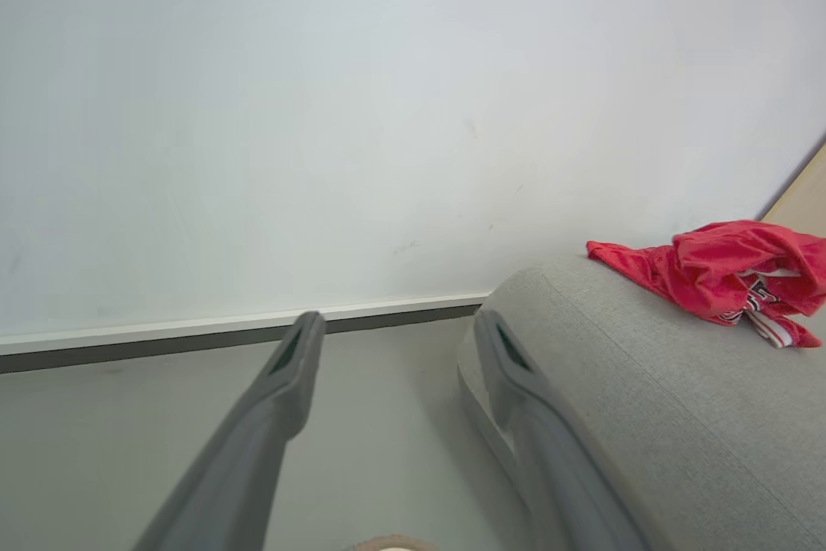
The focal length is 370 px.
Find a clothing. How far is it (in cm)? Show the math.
Pixel: (736, 272)
Edges: (699, 318), (725, 221)
Size in pixels = √((725 − 699)² + (318 − 221)²) = 100 px
Physical size ≈ 11.9 cm
Distance from the camera = focal length × physical size / size in pixels = 370 × 11.9 / 100 = 44.0 cm
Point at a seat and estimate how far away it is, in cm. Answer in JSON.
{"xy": [651, 414], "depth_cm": 38.7}
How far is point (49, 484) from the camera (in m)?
0.446
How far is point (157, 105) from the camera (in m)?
0.422
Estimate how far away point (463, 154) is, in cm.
64.0
